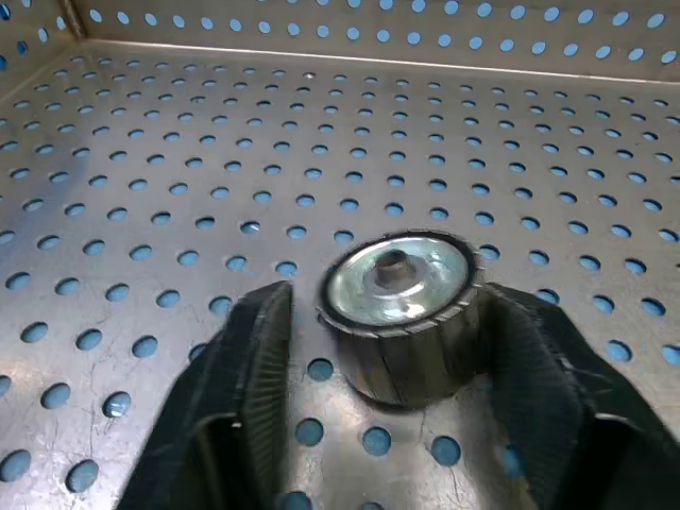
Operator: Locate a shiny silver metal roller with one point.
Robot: x=398, y=309
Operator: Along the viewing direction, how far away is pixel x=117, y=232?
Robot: About 13.0 centimeters.
